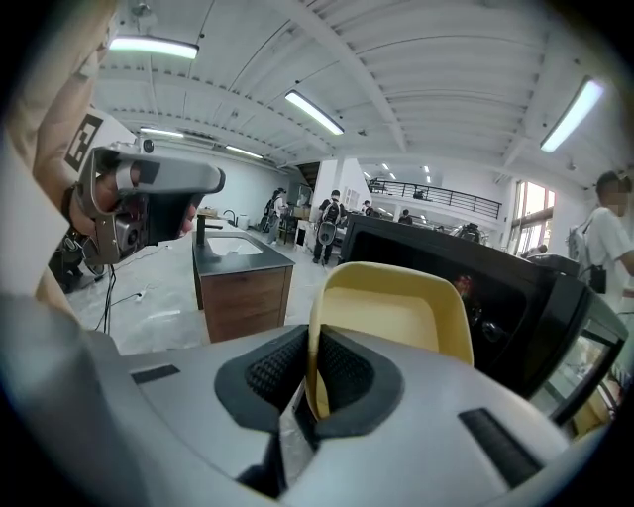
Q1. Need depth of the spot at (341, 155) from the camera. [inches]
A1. Close to 132.4 inches.

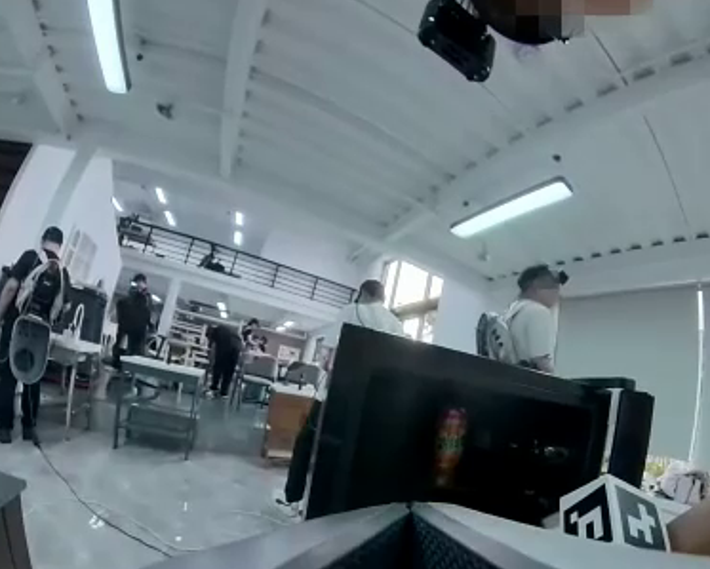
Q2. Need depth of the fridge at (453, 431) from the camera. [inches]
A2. Close to 17.6 inches.

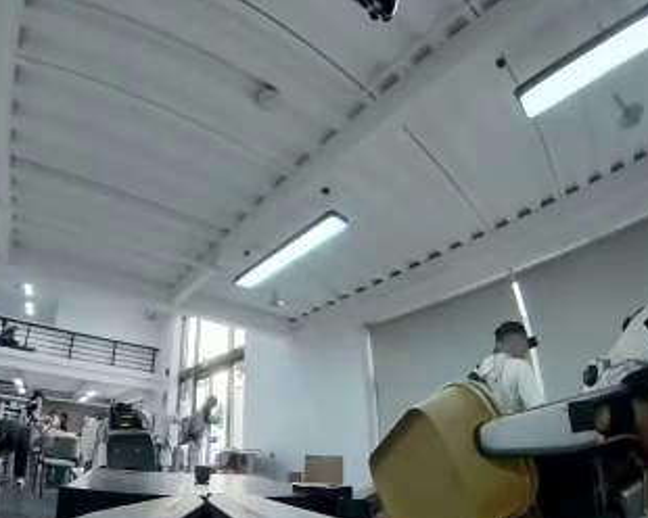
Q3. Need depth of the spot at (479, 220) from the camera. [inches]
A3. Close to 120.6 inches.

